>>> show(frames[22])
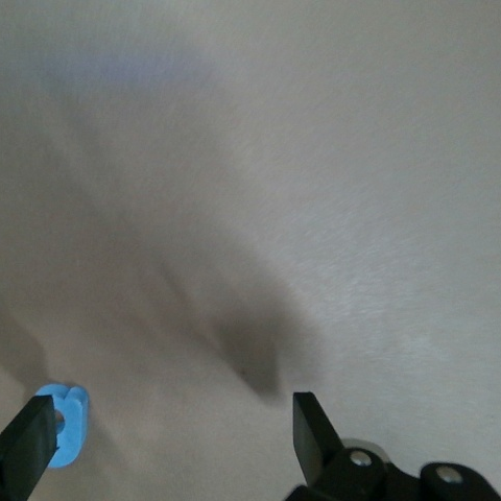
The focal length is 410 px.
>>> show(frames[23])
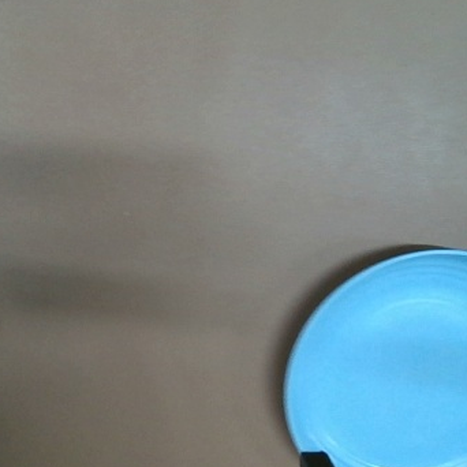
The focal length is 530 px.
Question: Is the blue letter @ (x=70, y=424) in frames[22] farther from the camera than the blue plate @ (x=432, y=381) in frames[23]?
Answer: No.

